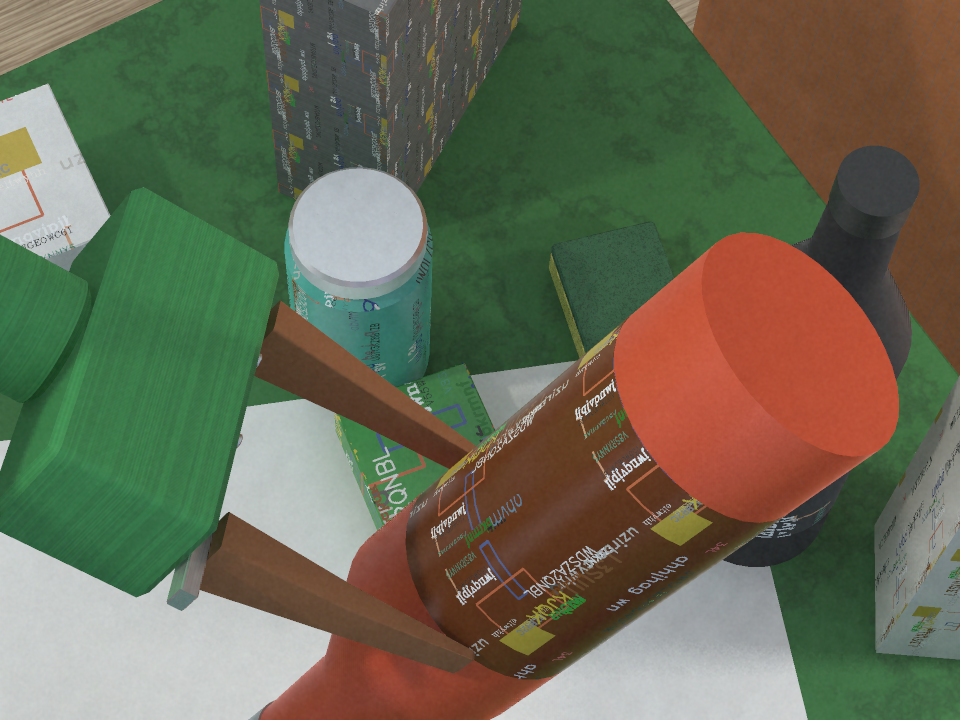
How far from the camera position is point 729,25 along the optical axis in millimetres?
1497

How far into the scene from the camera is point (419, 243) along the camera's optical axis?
924 millimetres

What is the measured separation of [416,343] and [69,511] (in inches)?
15.85

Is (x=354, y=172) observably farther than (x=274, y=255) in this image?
No

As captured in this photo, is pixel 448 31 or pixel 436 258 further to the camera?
pixel 436 258

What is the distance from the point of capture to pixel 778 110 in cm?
149.2

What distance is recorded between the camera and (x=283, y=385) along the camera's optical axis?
69.4cm

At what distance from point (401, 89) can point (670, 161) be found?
0.19m

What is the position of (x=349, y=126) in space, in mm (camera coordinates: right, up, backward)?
(-63, 112, -993)

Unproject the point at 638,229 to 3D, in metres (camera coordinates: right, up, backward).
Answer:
(0.081, 0.067, -1.058)

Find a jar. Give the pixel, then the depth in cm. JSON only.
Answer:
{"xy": [364, 268], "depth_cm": 91.7}

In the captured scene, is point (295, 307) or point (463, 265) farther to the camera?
point (463, 265)

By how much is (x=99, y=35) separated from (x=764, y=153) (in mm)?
366

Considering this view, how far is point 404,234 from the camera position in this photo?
0.93m

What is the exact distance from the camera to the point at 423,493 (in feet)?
2.26

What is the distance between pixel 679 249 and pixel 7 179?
0.34 meters

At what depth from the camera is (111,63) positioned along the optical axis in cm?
112.0

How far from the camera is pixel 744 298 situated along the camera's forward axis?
0.59m
